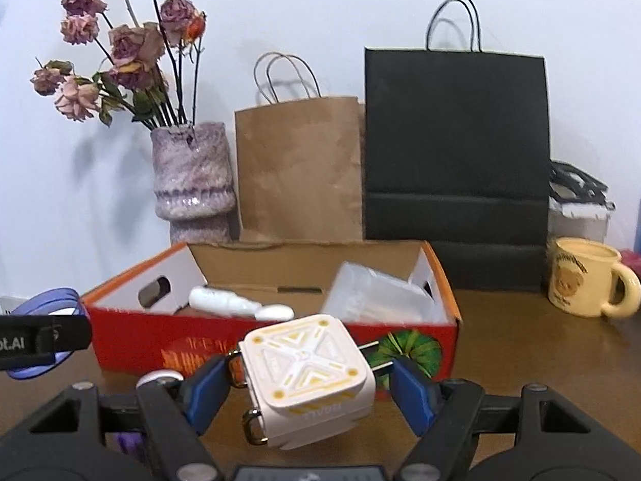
Input: If the camera were level and pointing due south, would the vase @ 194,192 be toward the east or west?
Output: east
Input: An arm moving in from the image's right side grabs the first object it reaches horizontally. Which is it, the vase or the white cube charger?
Output: the white cube charger
Input: Does the right half of the photo contain more or less of the black bag @ 456,157 than the left half?
Output: more
Input: Someone says the vase is nearer to the camera than the white cube charger. Are they right?
Output: no
Input: To move the black bag @ 456,157 toward the middle of the image, do I slide it left or right?
Output: left
Input: For an observer way out past the white cube charger and the vase, facing the camera, which would be the background object, the white cube charger or the vase?
Output: the white cube charger
